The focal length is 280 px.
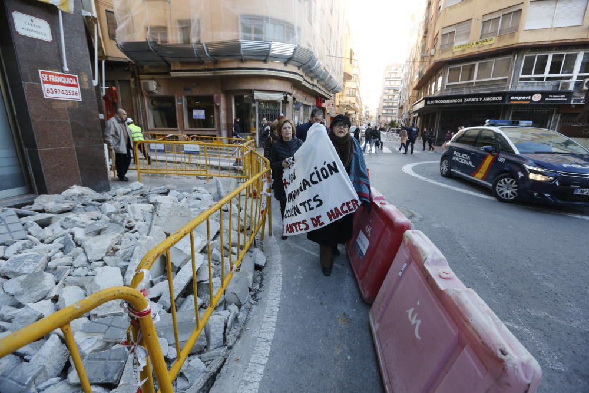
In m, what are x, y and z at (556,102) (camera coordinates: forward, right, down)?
(20.39, 19.24, -6.91)

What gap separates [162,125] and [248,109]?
20.2 feet

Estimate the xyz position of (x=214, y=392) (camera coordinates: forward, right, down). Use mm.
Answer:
(2010, -581, 1418)

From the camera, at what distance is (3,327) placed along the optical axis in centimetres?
229

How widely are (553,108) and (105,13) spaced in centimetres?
3203

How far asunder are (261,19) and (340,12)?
57.5ft

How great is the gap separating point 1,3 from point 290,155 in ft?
17.5

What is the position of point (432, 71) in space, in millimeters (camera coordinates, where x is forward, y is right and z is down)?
(29906, 14793, -13431)

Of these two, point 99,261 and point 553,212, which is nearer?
point 99,261

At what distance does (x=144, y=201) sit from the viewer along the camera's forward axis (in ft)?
17.9

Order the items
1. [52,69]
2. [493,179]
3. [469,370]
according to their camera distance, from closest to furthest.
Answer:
[469,370], [52,69], [493,179]

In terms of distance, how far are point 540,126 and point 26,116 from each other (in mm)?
29476

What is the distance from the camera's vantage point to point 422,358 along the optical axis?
1657 millimetres

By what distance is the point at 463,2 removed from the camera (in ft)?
80.0

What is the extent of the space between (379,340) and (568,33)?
28623mm

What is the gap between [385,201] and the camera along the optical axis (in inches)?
132

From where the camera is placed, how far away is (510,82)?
21.6 m

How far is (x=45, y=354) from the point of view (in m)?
2.03

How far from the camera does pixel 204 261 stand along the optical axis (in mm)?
3332

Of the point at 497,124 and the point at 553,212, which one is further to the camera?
the point at 497,124

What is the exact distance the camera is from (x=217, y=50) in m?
14.8

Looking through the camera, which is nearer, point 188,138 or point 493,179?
point 493,179

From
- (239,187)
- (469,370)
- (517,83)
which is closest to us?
(469,370)
